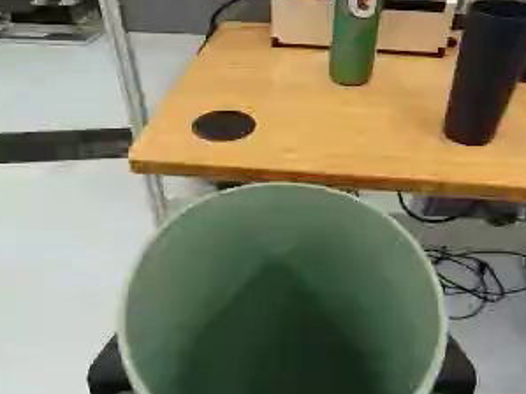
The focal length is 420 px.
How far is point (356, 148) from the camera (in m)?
0.570
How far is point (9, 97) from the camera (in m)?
2.165
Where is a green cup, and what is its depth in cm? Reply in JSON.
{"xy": [282, 312], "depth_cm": 15.2}
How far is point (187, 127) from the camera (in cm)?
61.6
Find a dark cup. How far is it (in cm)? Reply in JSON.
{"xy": [502, 34], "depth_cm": 47.5}
